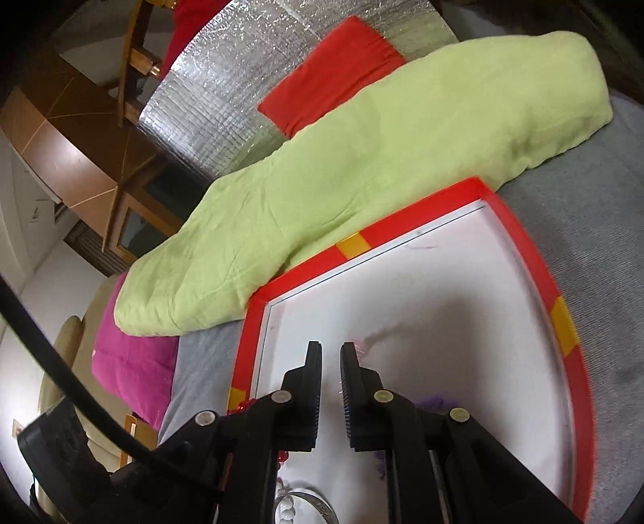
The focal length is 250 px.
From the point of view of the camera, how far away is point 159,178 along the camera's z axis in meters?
0.704

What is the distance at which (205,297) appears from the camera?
273 millimetres

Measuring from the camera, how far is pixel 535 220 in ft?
0.419

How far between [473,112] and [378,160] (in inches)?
4.06

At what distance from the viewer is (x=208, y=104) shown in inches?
22.49

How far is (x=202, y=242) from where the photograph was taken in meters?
0.345

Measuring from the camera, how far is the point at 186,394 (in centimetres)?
34.0

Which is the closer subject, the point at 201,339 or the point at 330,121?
the point at 330,121

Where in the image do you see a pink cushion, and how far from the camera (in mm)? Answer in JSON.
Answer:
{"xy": [129, 362], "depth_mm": 407}

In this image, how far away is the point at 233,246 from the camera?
9.87 inches

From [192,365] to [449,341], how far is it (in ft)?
1.352

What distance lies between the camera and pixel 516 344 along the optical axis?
0.102m

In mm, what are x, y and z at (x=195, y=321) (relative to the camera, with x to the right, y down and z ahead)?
(-179, 51, 303)

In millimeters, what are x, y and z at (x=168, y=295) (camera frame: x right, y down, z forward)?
(-231, 17, 309)

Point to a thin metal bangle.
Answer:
(317,500)

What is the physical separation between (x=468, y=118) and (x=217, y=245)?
290 mm

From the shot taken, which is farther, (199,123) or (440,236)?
(199,123)

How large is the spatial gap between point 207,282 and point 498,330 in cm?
28.6
